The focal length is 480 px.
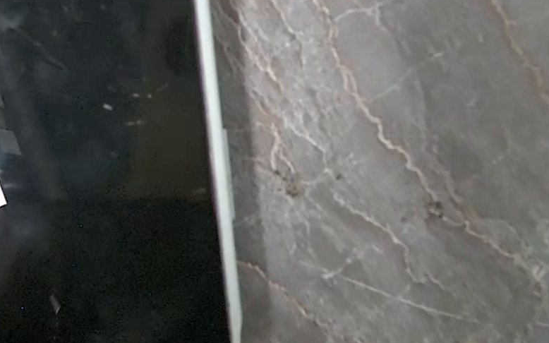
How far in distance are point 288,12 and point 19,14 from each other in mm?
55

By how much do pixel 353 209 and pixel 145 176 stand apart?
1.92 inches

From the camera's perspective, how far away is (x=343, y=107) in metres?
0.110

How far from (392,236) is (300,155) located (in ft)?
0.094

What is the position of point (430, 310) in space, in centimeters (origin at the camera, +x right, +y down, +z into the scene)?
(3.6, 3.0, 12.6)

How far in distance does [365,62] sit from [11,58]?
0.245 feet

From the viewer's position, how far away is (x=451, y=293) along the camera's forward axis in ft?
0.413

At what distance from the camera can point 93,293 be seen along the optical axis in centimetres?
10.0

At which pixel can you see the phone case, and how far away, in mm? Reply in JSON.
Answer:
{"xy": [212, 120], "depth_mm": 96}

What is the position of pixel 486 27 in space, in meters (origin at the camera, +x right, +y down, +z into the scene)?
(0.047, -0.031, 0.113)

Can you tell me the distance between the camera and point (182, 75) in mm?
92

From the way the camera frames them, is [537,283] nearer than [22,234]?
No

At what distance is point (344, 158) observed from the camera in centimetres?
11.3

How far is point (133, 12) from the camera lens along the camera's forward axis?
0.087 meters

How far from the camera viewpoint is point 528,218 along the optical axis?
126 mm

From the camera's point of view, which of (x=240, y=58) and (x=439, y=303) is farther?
(x=439, y=303)

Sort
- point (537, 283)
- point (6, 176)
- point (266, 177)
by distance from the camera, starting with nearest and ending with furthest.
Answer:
1. point (6, 176)
2. point (266, 177)
3. point (537, 283)

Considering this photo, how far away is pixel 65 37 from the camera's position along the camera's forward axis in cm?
8.5
